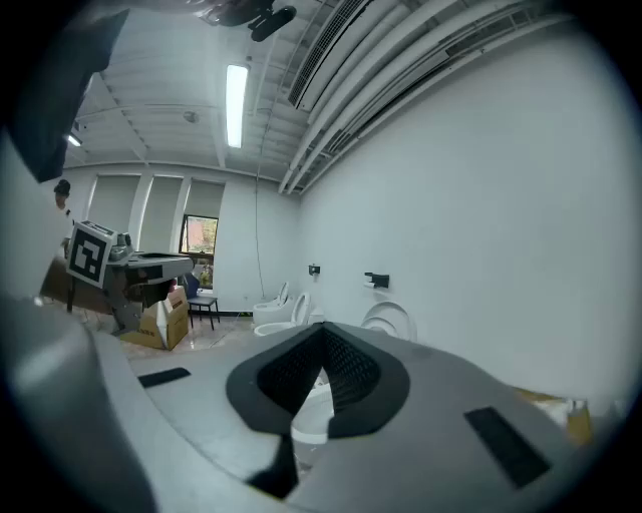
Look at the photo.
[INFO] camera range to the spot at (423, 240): 0.9m
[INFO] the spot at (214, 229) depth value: 2.7m
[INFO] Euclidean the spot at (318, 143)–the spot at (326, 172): 0.6m
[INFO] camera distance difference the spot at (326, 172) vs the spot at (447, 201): 1.5m
